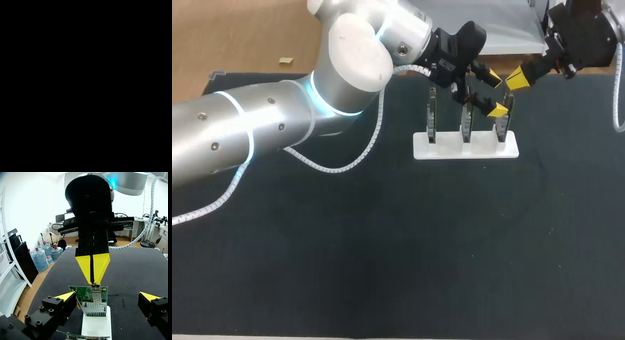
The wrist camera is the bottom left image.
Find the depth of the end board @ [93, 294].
I'd say 13.5 centimeters.
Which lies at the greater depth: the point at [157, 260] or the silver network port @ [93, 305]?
The point at [157, 260] lies farther out.
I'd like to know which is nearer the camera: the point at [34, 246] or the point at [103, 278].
That's the point at [103, 278].
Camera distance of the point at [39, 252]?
It's about 159.2 centimeters away.
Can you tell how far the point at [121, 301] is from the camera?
Looks like 23.1 centimeters.
